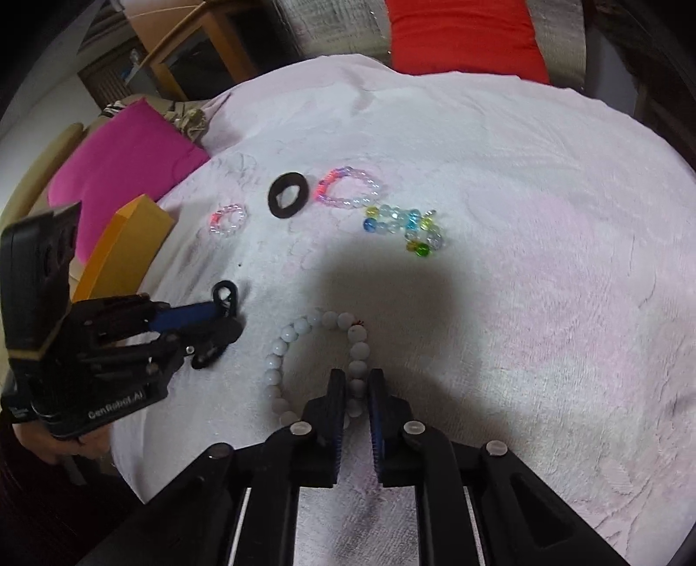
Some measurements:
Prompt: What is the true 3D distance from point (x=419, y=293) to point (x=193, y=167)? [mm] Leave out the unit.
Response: 548

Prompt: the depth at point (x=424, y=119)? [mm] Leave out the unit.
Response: 237

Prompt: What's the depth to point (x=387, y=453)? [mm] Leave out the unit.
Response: 71

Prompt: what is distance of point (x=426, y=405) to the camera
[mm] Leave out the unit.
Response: 114

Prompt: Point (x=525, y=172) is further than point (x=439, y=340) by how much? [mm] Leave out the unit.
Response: 29

